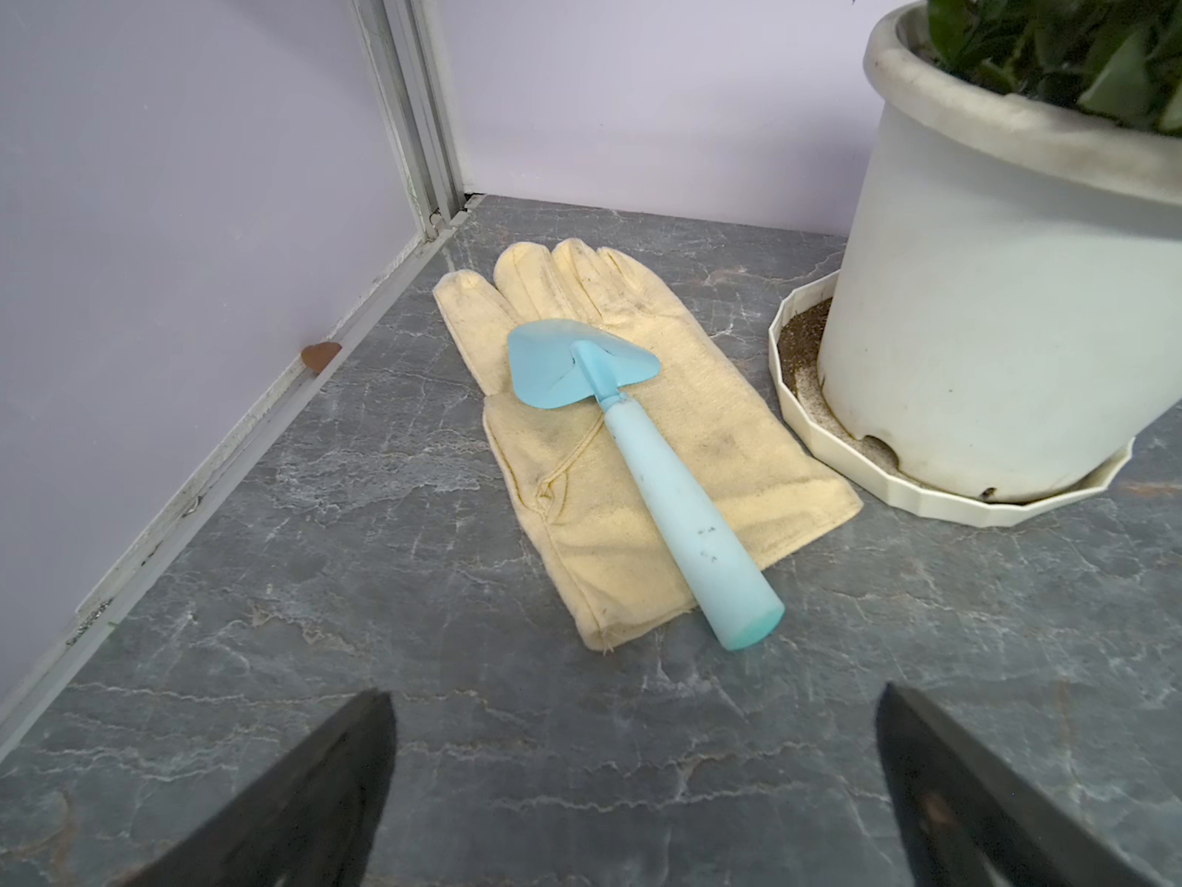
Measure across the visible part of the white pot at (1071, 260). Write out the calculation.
Actual span ≈ 13.8 cm
Edge pixels: (972, 497), (1113, 126)
Span in the image = √((1113 - 972)² + (497 - 126)²) = 397 px
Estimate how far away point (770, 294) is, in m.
0.321
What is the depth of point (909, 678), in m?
0.177
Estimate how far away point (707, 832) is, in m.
0.150
